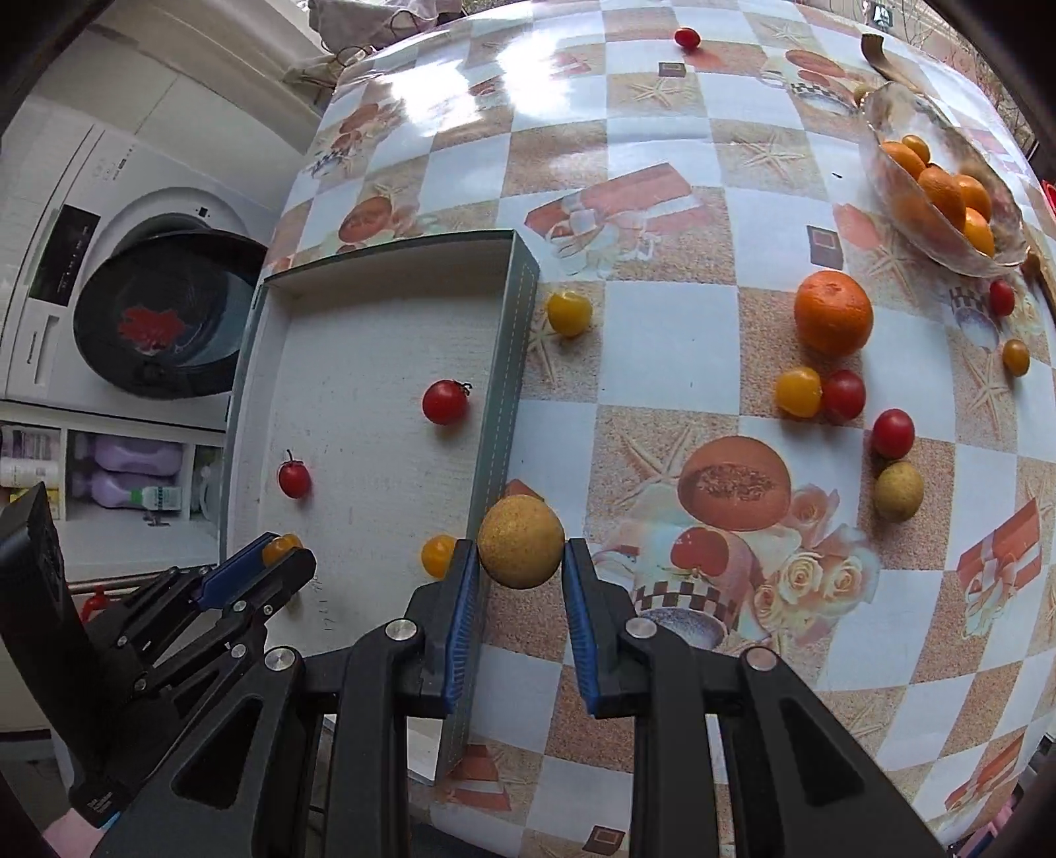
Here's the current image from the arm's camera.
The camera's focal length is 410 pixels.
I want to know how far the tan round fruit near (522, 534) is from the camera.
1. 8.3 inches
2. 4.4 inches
2
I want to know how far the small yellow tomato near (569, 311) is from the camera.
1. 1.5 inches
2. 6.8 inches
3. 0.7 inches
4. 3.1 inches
2
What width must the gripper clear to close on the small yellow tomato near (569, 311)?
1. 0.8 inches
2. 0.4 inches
1
